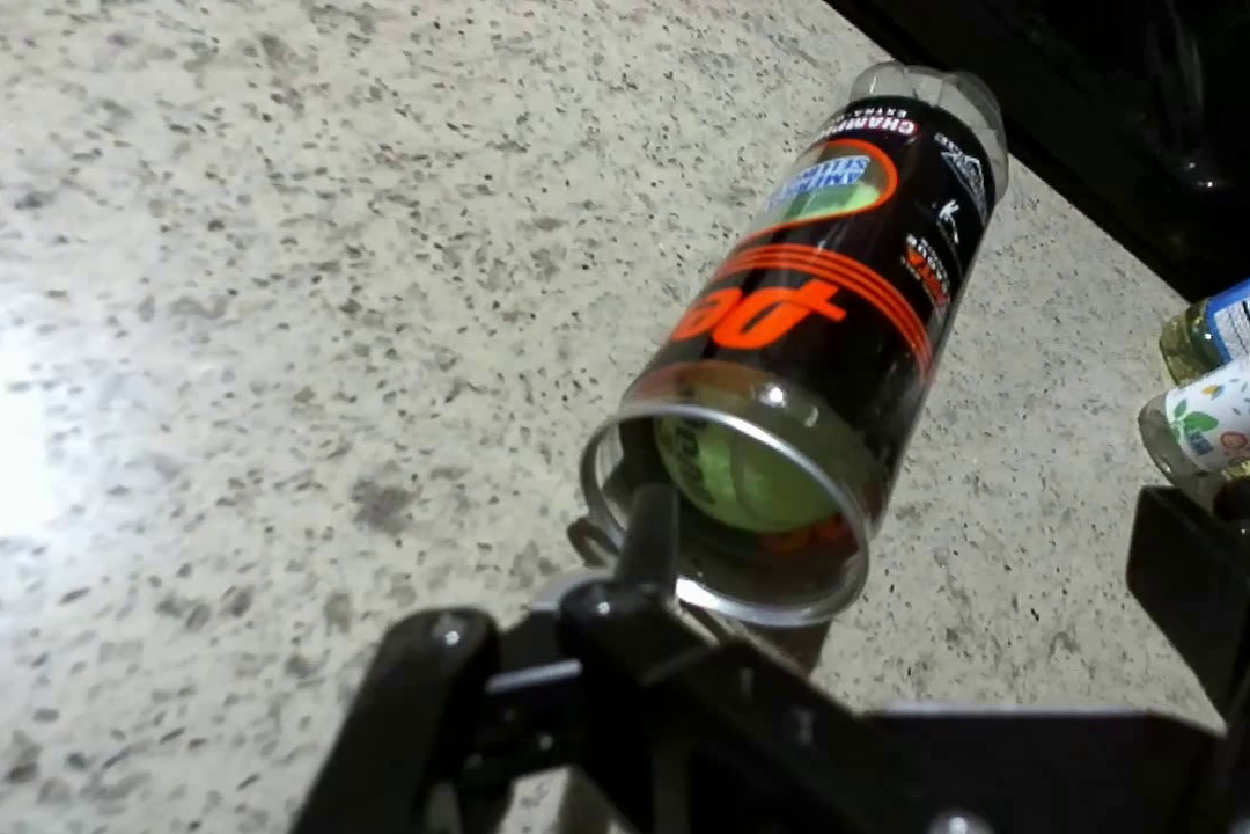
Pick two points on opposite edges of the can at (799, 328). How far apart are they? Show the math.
Actual span ≈ 6.8 cm
Endpoints: (699, 293), (932, 376)
Span in pixels = √((932 - 699)² + (376 - 293)²) = 247 px
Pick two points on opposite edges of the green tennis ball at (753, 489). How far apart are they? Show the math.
Actual span ≈ 4.6 cm
Endpoints: (655, 440), (818, 521)
Span in pixels = √((818 - 655)² + (521 - 440)²) = 182 px
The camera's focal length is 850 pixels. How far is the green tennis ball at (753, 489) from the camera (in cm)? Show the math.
Distance from the camera = focal length · actual span / span in pixels = 850 · 4.6 / 182 = 21.5 cm
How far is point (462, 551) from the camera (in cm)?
21.1
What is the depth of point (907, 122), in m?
0.28
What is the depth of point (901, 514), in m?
0.31
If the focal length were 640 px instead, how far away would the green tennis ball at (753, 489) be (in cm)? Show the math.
Distance from the camera = focal length · actual span / span in pixels = 640 · 4.6 / 182 = 16.2 cm
